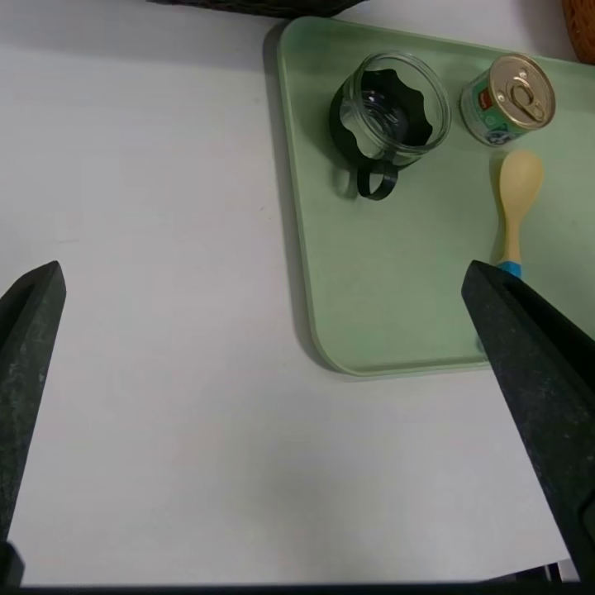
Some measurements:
The physical width of the cup comes out to 8.5 cm.
From the viewpoint of this photo, the yellow spoon is 43.2 cm away.
The camera depth at the cup is 38.7 cm.
